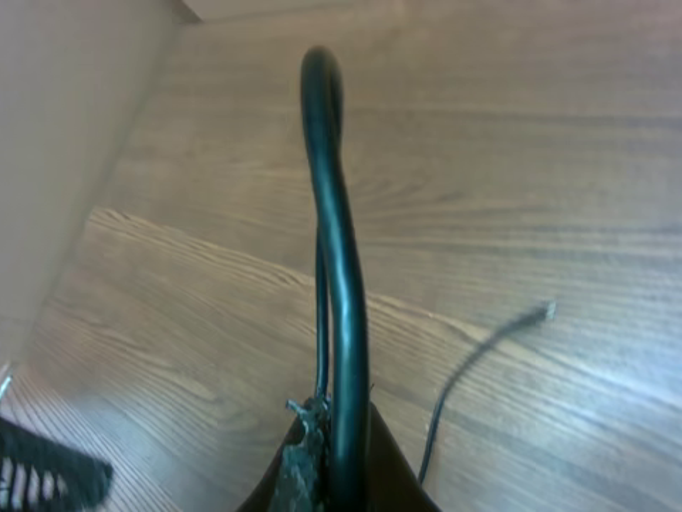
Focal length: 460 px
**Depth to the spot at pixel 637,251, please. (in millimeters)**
It's 348 mm away.

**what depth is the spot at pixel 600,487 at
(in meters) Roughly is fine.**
I'd estimate 0.31 m.

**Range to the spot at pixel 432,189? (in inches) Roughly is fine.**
The camera is 18 in from the spot at pixel 432,189.

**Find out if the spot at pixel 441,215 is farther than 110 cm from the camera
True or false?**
False.

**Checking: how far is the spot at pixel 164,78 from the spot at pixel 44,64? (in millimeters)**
191 mm

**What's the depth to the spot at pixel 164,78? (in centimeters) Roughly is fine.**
84 cm, roughly.

